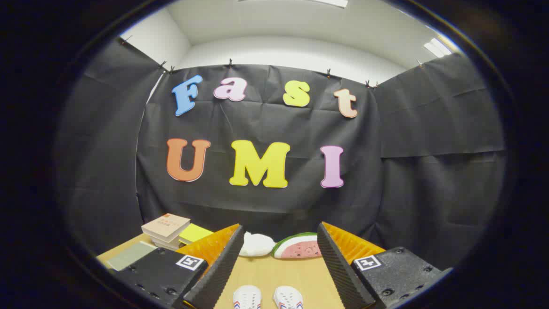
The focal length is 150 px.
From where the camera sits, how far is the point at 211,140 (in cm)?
89.9

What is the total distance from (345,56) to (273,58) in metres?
0.781

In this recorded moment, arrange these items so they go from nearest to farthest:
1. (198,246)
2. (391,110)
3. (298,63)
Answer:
1. (198,246)
2. (391,110)
3. (298,63)

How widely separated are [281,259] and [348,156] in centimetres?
82.2

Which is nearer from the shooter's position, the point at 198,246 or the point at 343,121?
the point at 198,246

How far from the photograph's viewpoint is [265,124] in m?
0.941

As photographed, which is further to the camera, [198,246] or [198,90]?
[198,90]

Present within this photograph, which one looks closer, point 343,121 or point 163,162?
point 163,162

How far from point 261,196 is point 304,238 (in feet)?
1.278

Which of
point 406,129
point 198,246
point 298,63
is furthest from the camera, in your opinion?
point 298,63

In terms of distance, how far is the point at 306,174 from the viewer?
89.9 cm

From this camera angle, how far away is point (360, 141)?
971mm

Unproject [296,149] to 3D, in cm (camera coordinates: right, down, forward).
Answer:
(13.4, -3.5, 92.9)

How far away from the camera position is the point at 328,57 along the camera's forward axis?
3.605 ft

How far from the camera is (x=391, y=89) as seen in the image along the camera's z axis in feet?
2.732

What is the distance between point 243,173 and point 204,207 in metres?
0.356

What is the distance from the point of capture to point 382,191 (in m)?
0.875

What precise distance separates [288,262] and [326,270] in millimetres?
180

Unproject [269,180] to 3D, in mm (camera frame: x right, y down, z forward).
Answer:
(-30, 175, 877)

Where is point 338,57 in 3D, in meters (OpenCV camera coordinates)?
(0.612, -1.134, 1.109)

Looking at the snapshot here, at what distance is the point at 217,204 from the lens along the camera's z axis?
32.25 inches

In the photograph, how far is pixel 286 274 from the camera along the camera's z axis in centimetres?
40.6

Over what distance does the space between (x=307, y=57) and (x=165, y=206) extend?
5.810ft
